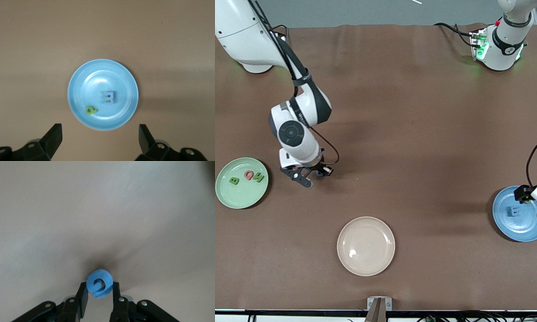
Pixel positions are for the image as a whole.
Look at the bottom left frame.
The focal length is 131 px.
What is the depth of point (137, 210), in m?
0.150
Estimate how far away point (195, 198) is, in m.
0.148
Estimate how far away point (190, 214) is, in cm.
15.2
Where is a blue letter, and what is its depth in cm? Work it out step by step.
Location: (100, 283)
Opposite edges: (90, 273), (109, 293)
Apparent size = √((109 − 90)² + (293 − 273)²) = 28 px
True size ≈ 3.1 cm
Depth = focal length × true size ÷ apparent size = 131 × 3.1 ÷ 28 = 14.5 cm
